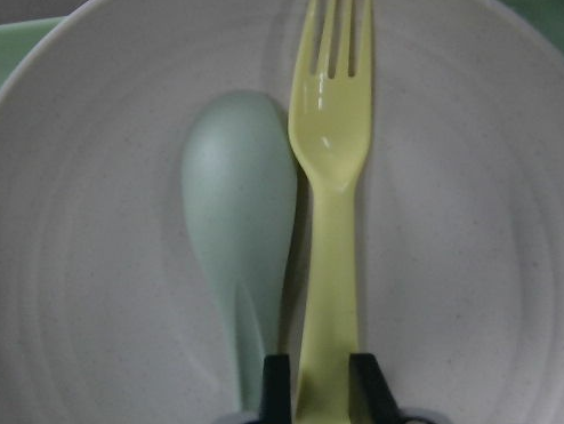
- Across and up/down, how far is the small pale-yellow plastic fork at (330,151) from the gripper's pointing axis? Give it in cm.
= right 0.3 / up 7.2
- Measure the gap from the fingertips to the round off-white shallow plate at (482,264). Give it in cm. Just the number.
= 6.2
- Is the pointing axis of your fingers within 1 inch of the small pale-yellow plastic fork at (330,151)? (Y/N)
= N.
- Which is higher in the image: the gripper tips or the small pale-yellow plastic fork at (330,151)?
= The small pale-yellow plastic fork at (330,151).
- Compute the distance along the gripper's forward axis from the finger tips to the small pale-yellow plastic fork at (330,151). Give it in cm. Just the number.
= 0.8
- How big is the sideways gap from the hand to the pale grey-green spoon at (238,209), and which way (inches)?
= left 1.0
